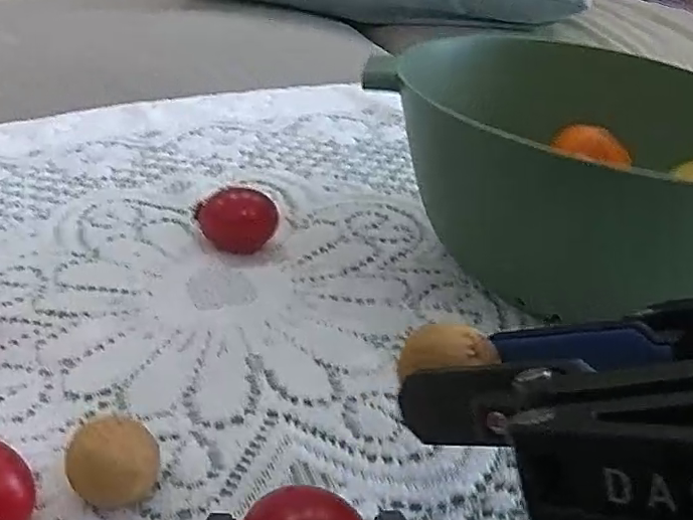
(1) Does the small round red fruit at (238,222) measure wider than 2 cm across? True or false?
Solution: true
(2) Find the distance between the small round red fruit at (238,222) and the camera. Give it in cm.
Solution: roughly 31.9 cm
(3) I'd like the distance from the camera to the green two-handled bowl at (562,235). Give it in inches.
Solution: roughly 9.5 in
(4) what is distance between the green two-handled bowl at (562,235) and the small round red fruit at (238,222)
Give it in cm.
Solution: roughly 14.0 cm
